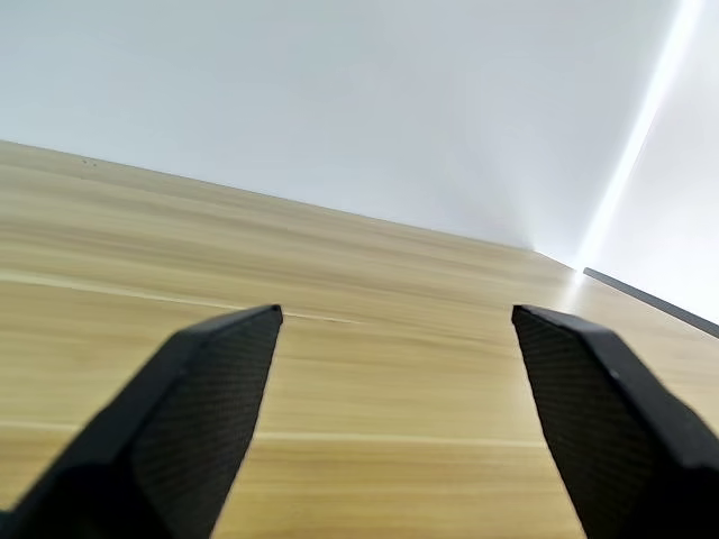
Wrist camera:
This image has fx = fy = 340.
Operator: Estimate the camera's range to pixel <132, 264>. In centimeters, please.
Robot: The camera is 30.0 cm from pixel <132, 264>.
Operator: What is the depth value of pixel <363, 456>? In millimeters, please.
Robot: It's roughly 174 mm from the lens.
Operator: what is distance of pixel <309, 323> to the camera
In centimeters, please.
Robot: Approximately 27.9 cm.
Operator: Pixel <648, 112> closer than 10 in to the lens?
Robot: no
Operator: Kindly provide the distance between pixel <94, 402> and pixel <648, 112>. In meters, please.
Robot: 1.002 m
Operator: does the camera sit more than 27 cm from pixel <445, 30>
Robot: yes
